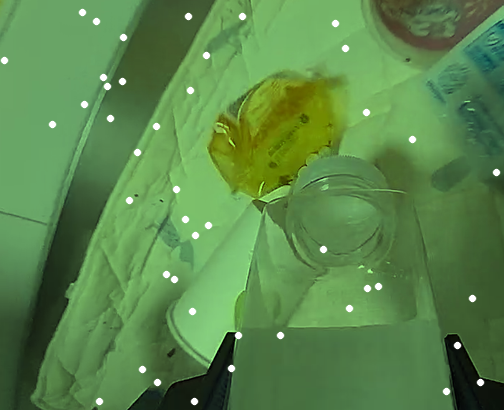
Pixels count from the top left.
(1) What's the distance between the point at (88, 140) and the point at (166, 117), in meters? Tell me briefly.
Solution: Close to 0.074 m.
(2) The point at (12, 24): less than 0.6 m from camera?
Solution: Yes.
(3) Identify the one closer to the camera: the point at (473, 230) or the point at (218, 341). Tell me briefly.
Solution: The point at (473, 230) is the nearer one.
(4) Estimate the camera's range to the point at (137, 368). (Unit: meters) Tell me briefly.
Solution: I'd say 0.408 m.
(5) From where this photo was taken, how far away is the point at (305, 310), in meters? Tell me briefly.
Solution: Estimated at 0.108 m.
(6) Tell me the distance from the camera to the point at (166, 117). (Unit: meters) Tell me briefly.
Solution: That's 0.389 m.
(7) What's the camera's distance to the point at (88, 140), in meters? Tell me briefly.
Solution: 0.375 m or so.
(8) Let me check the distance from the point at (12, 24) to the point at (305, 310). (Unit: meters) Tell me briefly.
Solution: Straight line: 0.360 m.
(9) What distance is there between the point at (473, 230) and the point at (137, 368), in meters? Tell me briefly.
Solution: Approximately 0.347 m.
